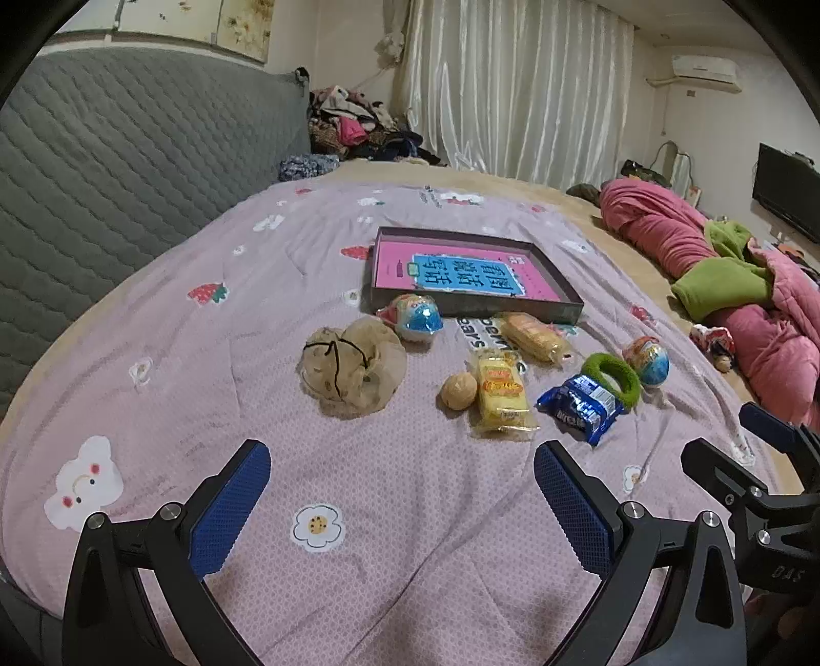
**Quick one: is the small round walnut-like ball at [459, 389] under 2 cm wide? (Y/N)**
N

